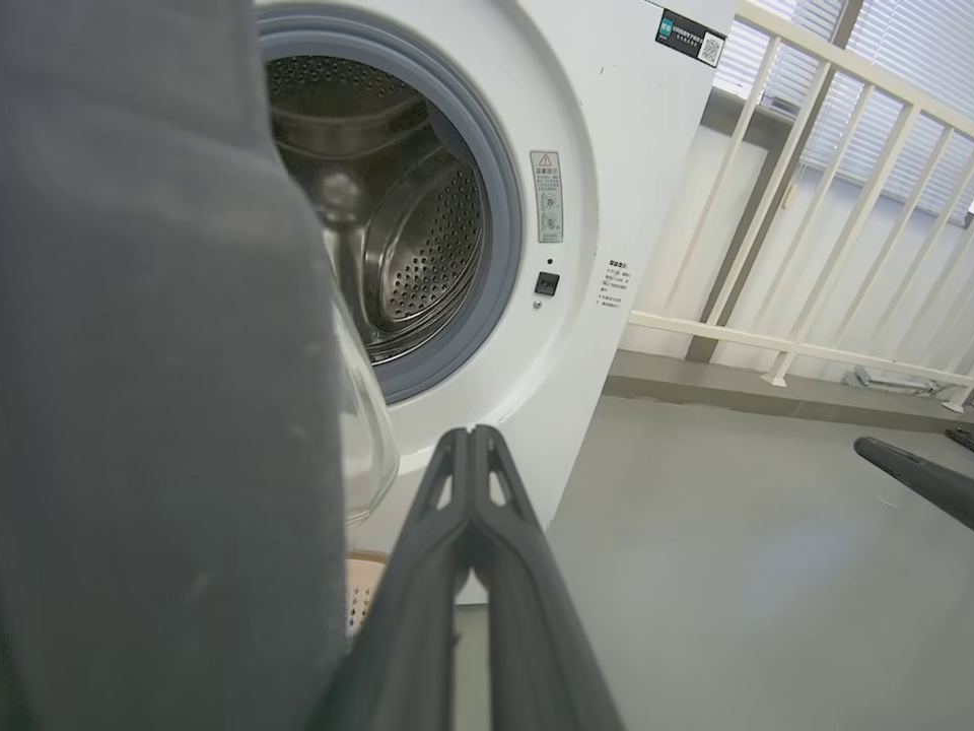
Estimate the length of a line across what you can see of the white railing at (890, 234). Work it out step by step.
Actual span: about 76.2 cm
Edge pixels: (837, 362), (945, 105)
Span in the image = sqrt((945 - 837)^2 + (362 - 105)^2) = 279 px
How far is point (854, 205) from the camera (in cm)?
133.9
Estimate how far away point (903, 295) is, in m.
1.494
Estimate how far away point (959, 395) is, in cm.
172.9
